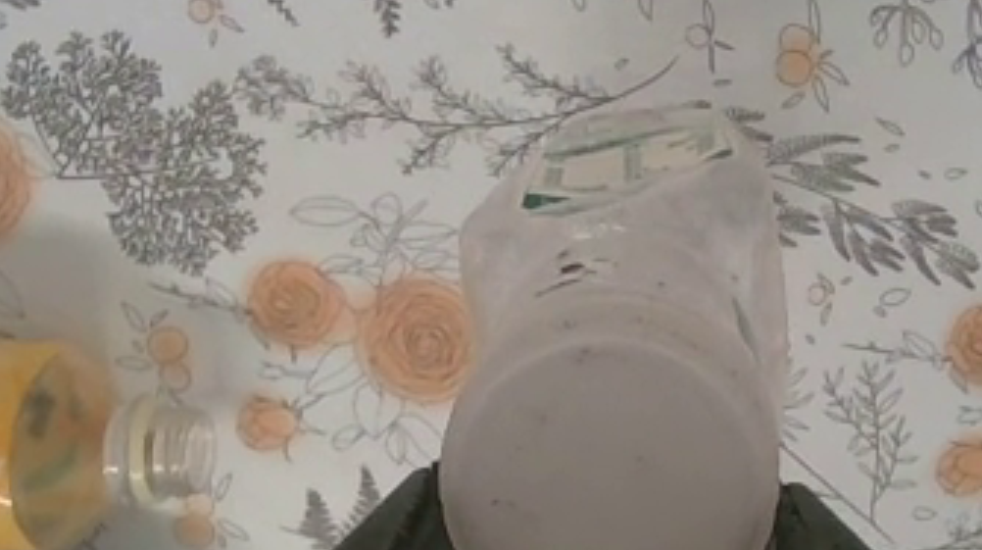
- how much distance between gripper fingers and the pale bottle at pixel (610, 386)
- The distance separating the pale bottle at pixel (610, 386) from the fingertips is 1.9 centimeters.
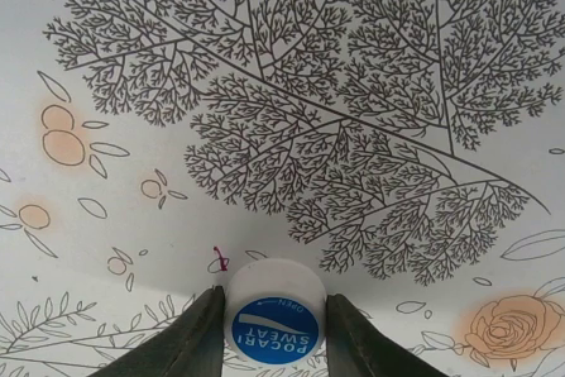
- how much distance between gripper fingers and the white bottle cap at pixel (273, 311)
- The distance separating the white bottle cap at pixel (273, 311) from the fingertips is 1.2 centimeters.
